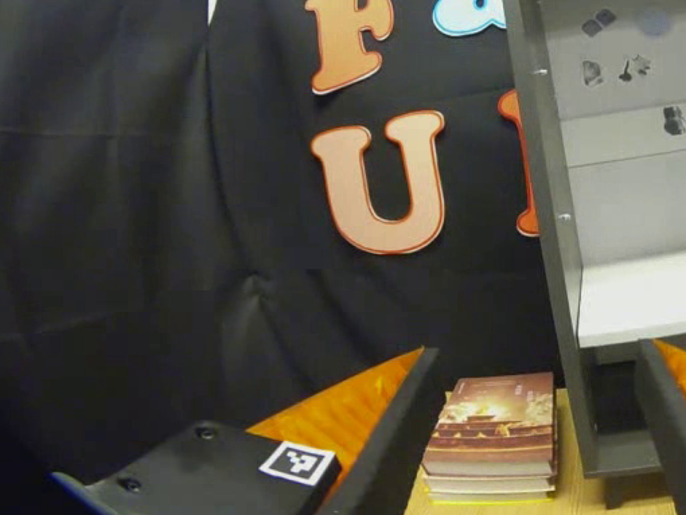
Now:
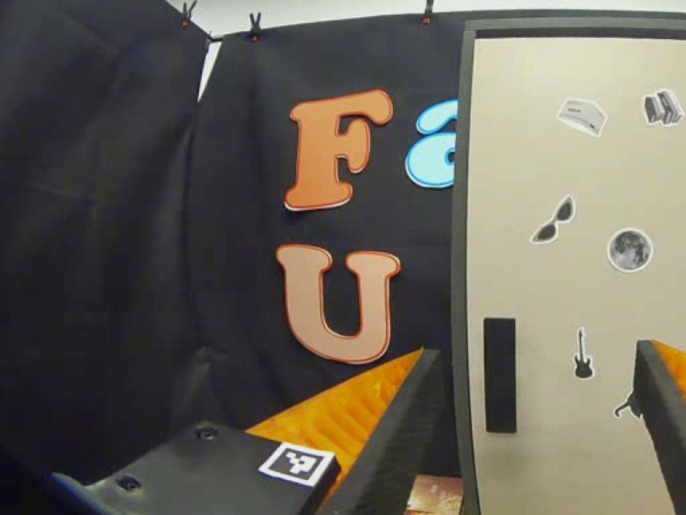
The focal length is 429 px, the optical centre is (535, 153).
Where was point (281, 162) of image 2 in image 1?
[303, 51]
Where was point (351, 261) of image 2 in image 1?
[391, 130]
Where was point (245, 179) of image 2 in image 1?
[267, 85]
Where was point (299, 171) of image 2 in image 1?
[322, 55]
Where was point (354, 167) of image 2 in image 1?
[380, 35]
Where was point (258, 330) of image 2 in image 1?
[304, 247]
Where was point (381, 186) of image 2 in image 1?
[411, 47]
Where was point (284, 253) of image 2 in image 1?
[319, 143]
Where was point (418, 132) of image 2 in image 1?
out of view
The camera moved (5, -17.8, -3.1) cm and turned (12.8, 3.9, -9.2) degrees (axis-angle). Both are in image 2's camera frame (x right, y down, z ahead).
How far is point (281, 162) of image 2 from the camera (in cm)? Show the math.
Match in image 1: (303, 51)
Lens distortion: too large to triangulate
Depth ≈ 91.0 cm
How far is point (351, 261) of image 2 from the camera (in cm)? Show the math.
Match in image 1: (391, 130)
Lens distortion: too large to triangulate
Depth ≈ 82.4 cm
